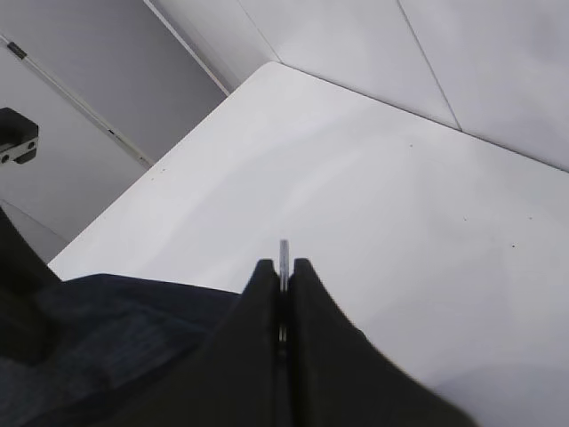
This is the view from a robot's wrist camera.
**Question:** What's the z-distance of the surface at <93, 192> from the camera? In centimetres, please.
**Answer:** 134.5

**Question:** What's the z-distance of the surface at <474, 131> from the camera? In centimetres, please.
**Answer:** 37.4

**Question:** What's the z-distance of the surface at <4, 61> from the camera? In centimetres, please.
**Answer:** 110.9

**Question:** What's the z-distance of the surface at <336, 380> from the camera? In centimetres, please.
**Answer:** 6.6

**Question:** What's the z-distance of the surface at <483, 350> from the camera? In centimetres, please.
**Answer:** 26.9

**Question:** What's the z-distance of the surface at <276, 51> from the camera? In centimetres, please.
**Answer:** 67.9

